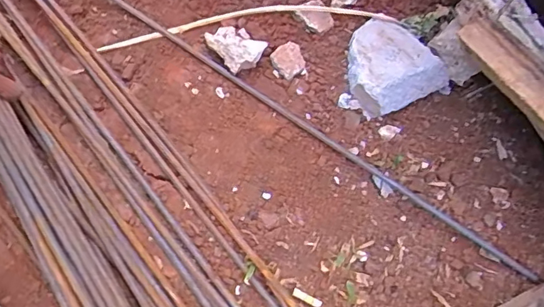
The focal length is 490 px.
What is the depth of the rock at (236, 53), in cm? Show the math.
Edge pixels: (204, 33), (256, 64)
Physical size ≈ 7.0 cm
Size in the image = √((256 - 204)² + (64 - 33)²) = 61 px
Distance = focal length × physical size / size in the image = 490 × 7.0 / 61 = 56.2 cm
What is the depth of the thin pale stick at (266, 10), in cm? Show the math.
Edge pixels: (97, 48), (396, 19)
Physical size ≈ 36.3 cm
Size in the image = √((396 - 97)² + (48 - 19)²) = 300 px
Distance = focal length × physical size / size in the image = 490 × 36.3 / 300 = 59.3 cm
